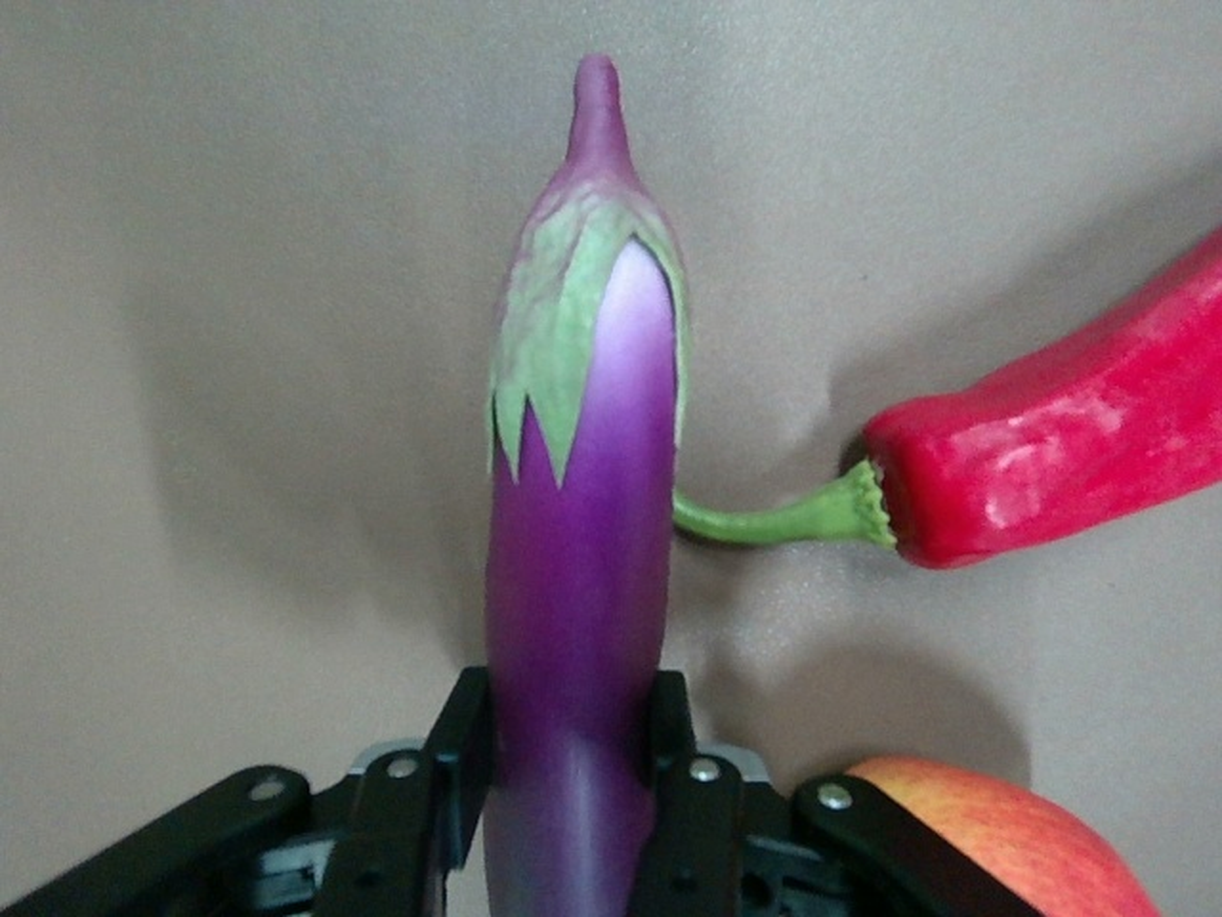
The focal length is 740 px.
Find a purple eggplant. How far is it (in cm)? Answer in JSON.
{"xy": [587, 362], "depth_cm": 11.4}
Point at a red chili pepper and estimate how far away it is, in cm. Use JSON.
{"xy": [1096, 428], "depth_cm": 12.9}
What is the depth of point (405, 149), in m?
0.151
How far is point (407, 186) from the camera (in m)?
0.152
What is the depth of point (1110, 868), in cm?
12.8
